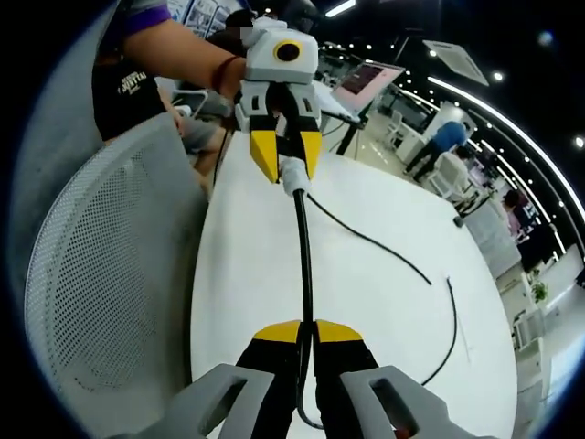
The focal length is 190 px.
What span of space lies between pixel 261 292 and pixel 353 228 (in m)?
0.245

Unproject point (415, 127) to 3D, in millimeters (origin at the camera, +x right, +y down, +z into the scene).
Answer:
(3435, -3013, 4482)

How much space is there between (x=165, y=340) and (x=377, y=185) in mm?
667

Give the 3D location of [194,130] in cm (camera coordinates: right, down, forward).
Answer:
(-53.8, -49.5, 78.1)

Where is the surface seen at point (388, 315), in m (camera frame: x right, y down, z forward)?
(0.156, 0.153, 0.293)

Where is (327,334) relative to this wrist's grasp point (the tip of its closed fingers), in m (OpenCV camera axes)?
(0.010, -0.008, -0.038)

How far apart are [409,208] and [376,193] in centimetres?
15.2

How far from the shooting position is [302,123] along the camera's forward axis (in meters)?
0.178

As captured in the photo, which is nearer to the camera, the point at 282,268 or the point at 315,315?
the point at 315,315

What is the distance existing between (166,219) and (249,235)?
132mm

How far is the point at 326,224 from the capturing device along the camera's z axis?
0.383 metres

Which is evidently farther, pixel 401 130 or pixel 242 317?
pixel 401 130

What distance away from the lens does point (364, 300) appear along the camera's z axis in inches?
11.72

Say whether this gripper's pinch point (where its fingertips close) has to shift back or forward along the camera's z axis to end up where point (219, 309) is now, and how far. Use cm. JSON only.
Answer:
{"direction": "forward", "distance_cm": 8.7}

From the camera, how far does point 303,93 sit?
18.7 cm

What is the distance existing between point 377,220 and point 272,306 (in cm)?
34.4

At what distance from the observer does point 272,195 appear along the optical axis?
0.382 meters

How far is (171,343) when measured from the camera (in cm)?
16.8

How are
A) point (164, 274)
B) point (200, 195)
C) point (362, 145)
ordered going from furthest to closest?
point (362, 145)
point (200, 195)
point (164, 274)

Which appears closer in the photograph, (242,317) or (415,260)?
(242,317)

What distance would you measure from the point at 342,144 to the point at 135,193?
0.749 metres

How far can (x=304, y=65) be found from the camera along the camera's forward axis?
170mm

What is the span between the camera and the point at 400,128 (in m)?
3.752

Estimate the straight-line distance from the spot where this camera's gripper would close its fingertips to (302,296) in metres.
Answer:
0.146

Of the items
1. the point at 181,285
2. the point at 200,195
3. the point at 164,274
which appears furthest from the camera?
the point at 200,195

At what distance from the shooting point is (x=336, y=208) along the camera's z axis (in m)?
0.430

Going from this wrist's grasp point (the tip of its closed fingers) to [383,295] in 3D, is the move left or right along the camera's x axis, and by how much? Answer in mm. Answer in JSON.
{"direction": "right", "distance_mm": 148}
